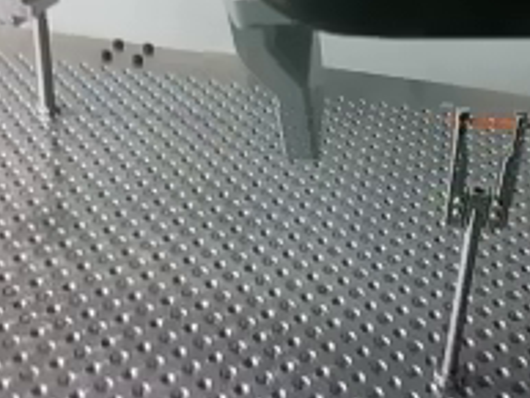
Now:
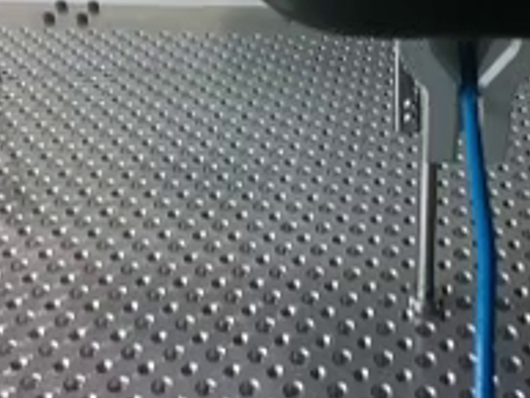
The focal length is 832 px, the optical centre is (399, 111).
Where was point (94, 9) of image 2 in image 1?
[149, 51]
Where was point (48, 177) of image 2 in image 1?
[105, 215]
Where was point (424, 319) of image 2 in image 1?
[446, 394]
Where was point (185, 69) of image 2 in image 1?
[232, 121]
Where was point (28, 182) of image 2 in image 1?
[87, 219]
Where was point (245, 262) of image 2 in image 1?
[284, 319]
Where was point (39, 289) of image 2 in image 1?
[96, 325]
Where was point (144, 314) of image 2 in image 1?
[191, 360]
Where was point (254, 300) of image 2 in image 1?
[290, 357]
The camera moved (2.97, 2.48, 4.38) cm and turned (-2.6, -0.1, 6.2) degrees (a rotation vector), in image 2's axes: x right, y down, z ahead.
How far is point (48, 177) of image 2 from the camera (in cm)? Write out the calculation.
Match in image 1: (105, 215)
Lens distortion: small
Without the rotation = (105, 215) rotated by (2.6, 0.1, -6.2) degrees = (119, 208)
Parallax in x = 119 − 48 = 71 px
Pixels from centre = 119 − 399 = -280 px
Depth = (focal length × move right − pixels from centre × move ahead) ÷ parallax = (832 × 2.97 − (-280) × 4.38) ÷ 71 = (2471.04 − (-1226.4)) ÷ 71 = 3697.44 ÷ 71 = 52.1 cm
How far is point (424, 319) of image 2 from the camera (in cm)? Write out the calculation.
Match in image 1: (446, 394)
Lens distortion: small
Without the rotation = (446, 394) rotated by (2.6, 0.1, -6.2) degrees = (475, 346)
Parallax in x = 475 − 424 = 51 px
Pixels from centre = 475 − 399 = 76 px
Depth = (focal length × move right − pixels from centre × move ahead) ÷ parallax = (832 × 2.97 − 76 × 4.38) ÷ 51 = (2471.04 − 332.88) ÷ 51 = 2138.16 ÷ 51 = 41.9 cm
